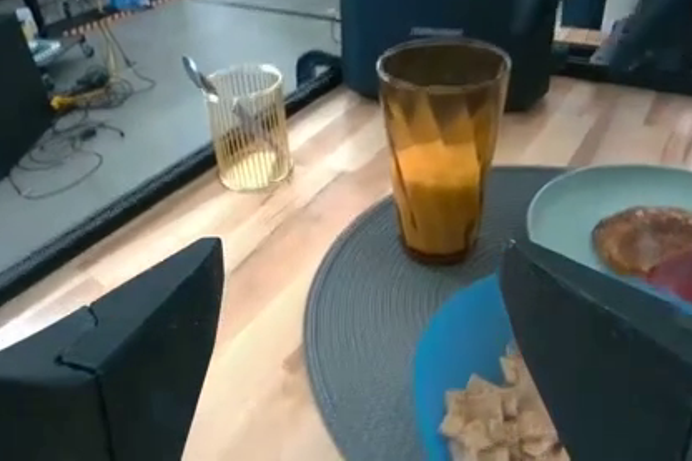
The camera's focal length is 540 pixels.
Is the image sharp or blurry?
It's somewhat soft and low in detail, but the main objects are still easy to make out.
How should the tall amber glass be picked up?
Grip it gently around its sides and keep it upright so that nothing inside spills.
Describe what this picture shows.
Two dark gripper fingers reach over a wooden table with an amber glass on a round grey placemat, a blue bowl of square cereal-like pieces, a pale green plate of food and a ribbed holder with a utensil in it.
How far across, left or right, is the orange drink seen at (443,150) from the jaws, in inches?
Maybe 3.0 inches right.
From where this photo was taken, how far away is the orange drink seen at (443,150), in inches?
About 14.5 inches from the camera.
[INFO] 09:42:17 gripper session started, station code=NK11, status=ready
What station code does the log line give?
The station code is NK11.
